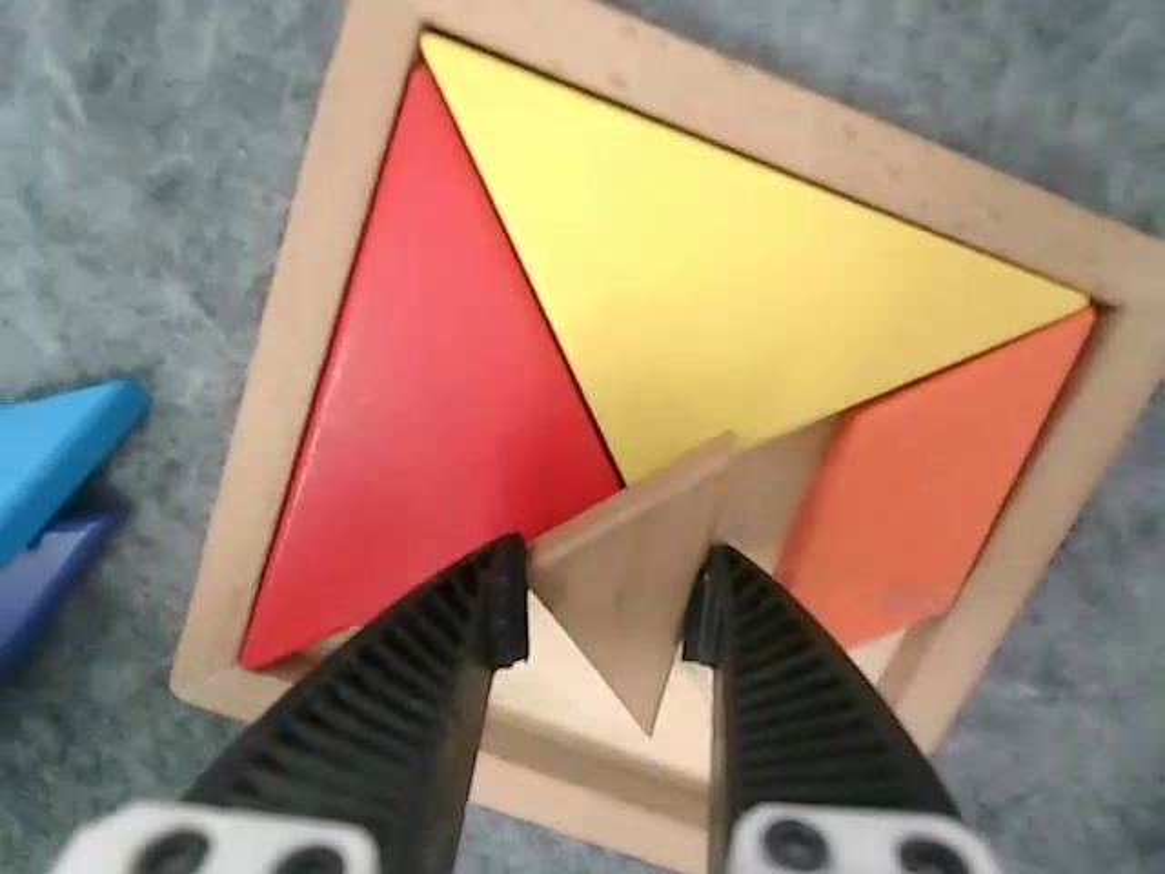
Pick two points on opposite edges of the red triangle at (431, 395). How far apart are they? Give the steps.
Real span ≈ 4.5 cm
Opposite edges: (325, 364), (604, 446)
Apparent span = √((604 − 325)² + (446 − 364)²) = 291 px
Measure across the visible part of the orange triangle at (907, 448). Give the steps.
Real span ≈ 2.8 cm
Opposite edges: (846, 417), (1007, 498)
Apparent span = √((1007 − 846)² + (498 − 417)²) = 180 px
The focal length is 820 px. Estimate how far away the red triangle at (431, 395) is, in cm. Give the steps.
Distance from the camera = focal length × real span / apparent span = 820 × 4.5 / 291 = 12.7 cm
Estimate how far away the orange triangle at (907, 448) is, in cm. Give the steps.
Distance from the camera = focal length × real span / apparent span = 820 × 2.8 / 180 = 12.8 cm
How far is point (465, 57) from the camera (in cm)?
11.1
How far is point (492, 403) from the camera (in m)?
0.129
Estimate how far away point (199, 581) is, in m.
0.141
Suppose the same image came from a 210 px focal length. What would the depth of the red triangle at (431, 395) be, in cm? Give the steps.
Distance from the camera = focal length × real span / apparent span = 210 × 4.5 / 291 = 3.2 cm
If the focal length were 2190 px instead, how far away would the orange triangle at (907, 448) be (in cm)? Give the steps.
Distance from the camera = focal length × real span / apparent span = 2190 × 2.8 / 180 = 34.1 cm
